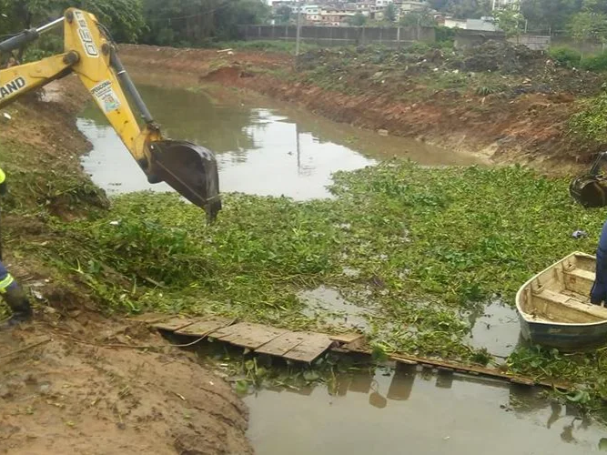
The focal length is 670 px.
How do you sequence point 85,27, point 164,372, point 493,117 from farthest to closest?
1. point 493,117
2. point 85,27
3. point 164,372

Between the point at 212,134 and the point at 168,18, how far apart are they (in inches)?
1287

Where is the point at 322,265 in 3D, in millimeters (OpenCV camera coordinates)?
(303, 594, 10547)

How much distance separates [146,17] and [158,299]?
164ft

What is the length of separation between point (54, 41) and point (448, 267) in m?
19.9

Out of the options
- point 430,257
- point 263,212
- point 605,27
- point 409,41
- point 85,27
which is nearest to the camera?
point 85,27

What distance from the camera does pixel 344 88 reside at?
31.9 meters

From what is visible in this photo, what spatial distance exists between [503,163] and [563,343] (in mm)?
13646

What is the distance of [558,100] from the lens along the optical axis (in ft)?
76.0

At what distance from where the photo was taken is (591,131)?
59.2 feet

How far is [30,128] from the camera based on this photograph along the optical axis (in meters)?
18.7

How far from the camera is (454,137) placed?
23.9m

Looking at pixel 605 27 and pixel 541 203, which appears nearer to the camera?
pixel 541 203

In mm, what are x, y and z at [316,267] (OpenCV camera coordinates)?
(202, 618, 10482)

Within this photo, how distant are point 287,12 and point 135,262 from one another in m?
71.5

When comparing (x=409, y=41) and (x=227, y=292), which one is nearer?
(x=227, y=292)

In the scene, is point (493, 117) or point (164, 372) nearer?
point (164, 372)

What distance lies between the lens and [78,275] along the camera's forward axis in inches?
321

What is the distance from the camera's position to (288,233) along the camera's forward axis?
12.0 m

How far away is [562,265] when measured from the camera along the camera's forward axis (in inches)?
389

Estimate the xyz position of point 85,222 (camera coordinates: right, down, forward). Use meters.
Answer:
(-3.59, -0.08, 11.33)

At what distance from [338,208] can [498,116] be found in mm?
11650

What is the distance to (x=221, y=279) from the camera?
9620 millimetres
